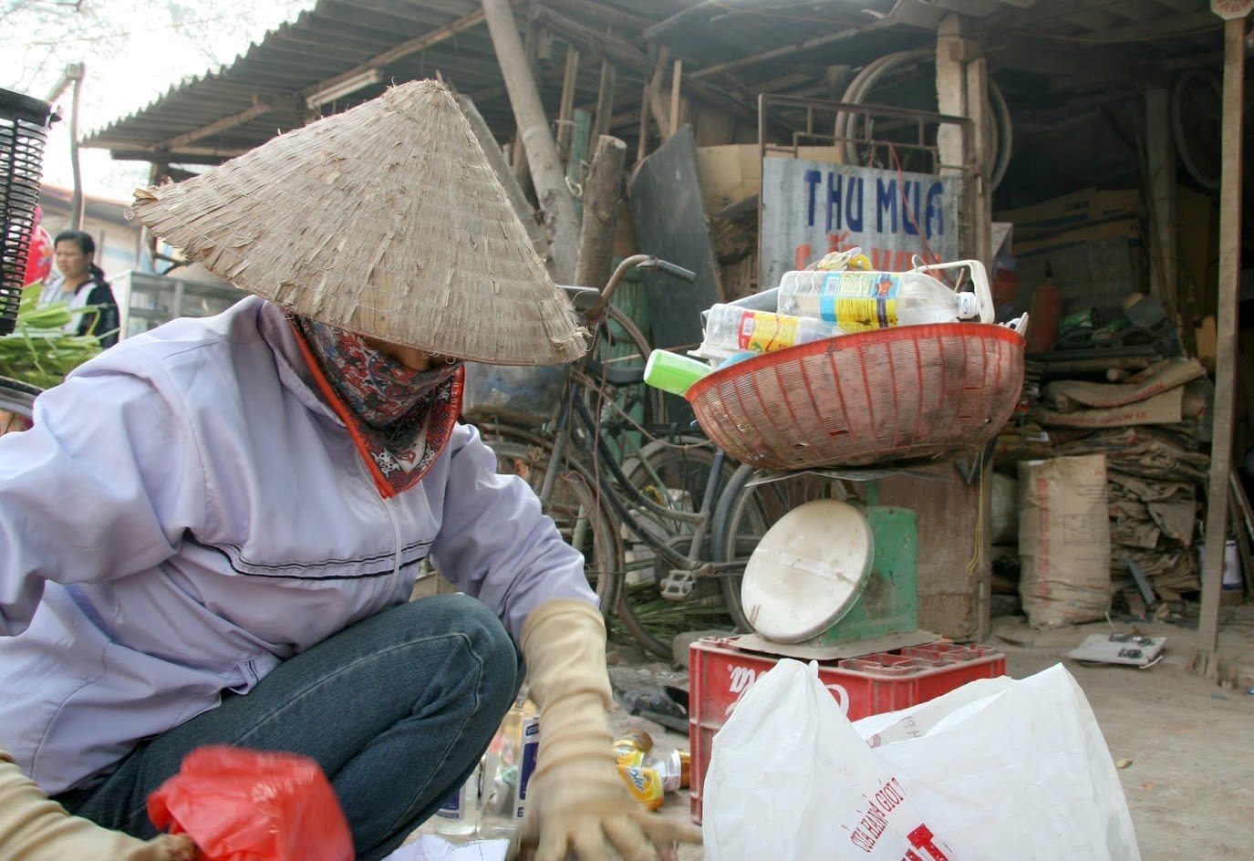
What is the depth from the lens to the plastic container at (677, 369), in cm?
274.8
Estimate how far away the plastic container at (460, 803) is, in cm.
239.3
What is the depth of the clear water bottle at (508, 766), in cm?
252.0
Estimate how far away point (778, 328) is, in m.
2.385
